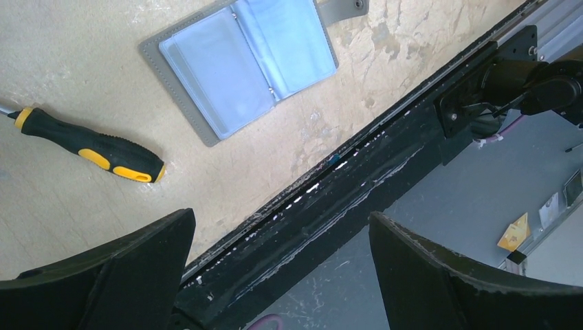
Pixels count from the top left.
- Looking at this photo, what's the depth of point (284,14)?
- 10.2 in.
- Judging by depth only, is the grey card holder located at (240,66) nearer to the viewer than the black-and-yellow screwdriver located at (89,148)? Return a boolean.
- False
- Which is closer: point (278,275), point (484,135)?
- Point (278,275).
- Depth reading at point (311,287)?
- 16.4 in.
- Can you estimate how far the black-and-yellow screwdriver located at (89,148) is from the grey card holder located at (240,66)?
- 5.4 in.
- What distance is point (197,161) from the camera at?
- 11.4 in.
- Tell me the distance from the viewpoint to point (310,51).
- 11.0 in.
